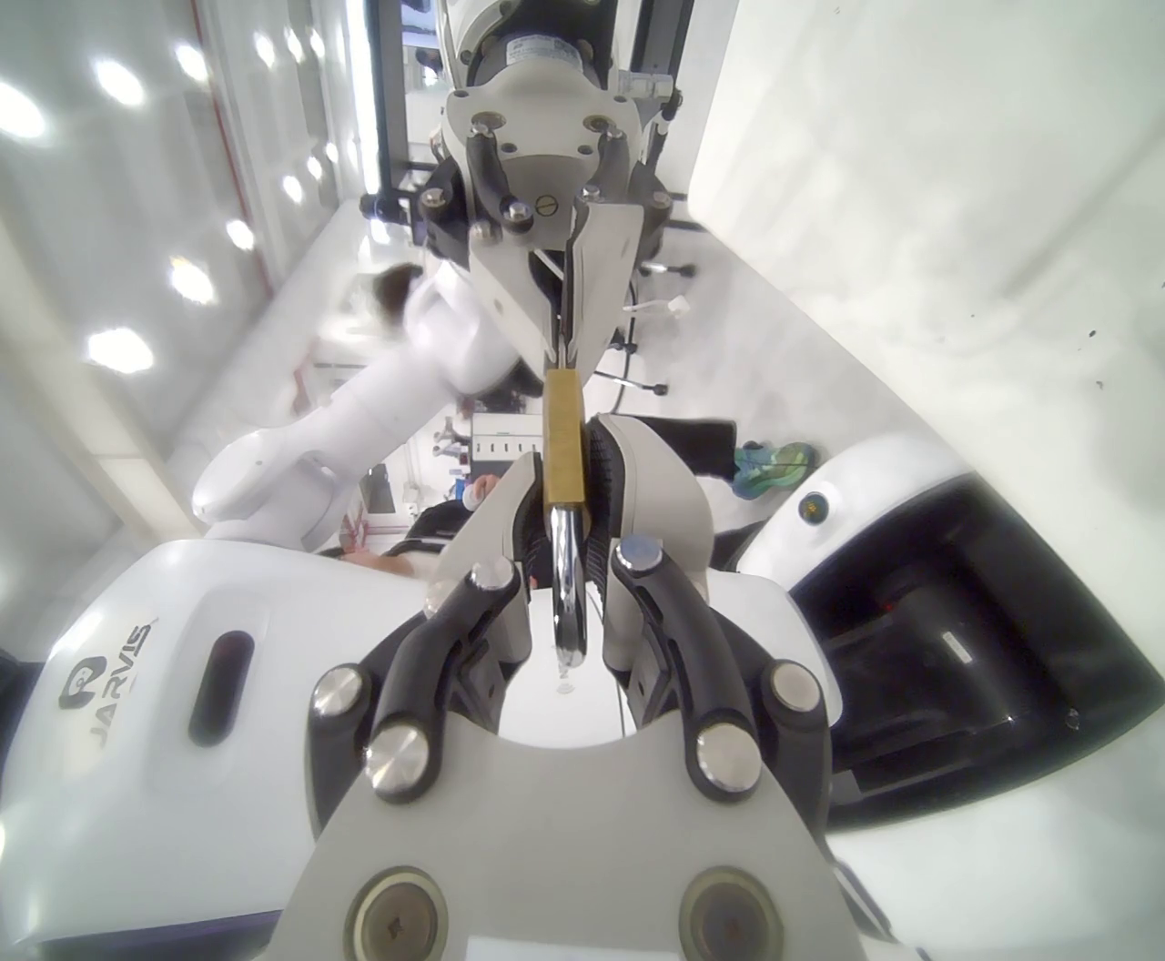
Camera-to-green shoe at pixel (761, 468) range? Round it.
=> The green shoe at pixel (761, 468) lies at roughly 112 cm from the camera.
